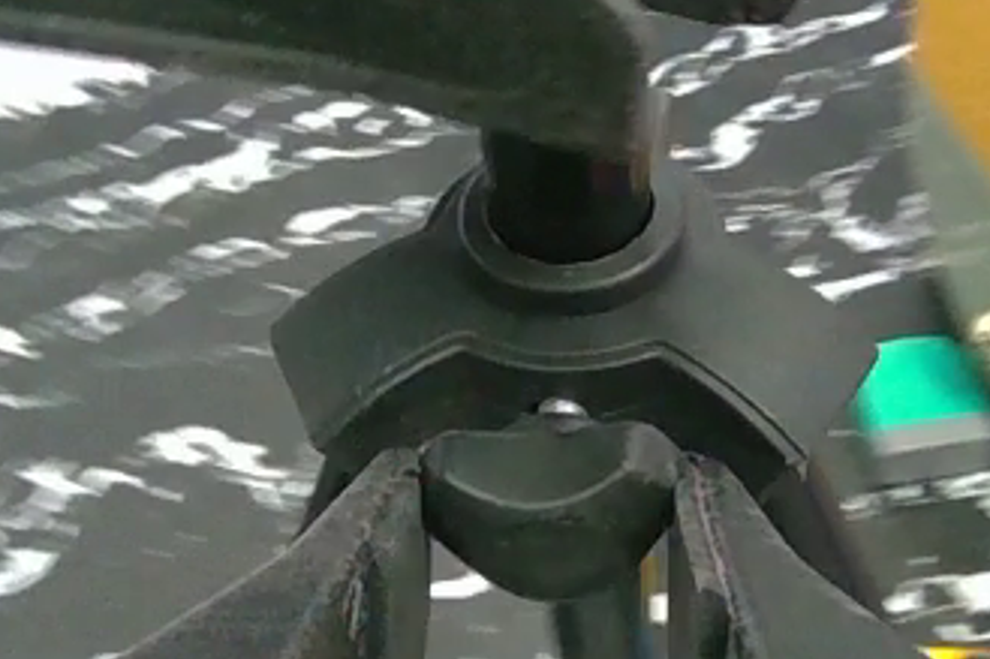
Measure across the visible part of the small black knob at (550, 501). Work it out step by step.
Physical size ~ 2.0 cm
Edges: (550, 416), (550, 600)
Size in the image = 600 - 416 = 184 px
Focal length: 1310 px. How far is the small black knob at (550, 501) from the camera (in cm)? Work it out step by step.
Depth = focal length * physical size / size in the image = 1310 * 2.0 / 184 = 14.2 cm
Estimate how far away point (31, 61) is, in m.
0.643
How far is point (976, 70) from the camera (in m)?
0.431
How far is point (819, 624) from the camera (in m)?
0.094
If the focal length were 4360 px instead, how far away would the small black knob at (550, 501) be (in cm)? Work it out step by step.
Depth = focal length * physical size / size in the image = 4360 * 2.0 / 184 = 47.4 cm
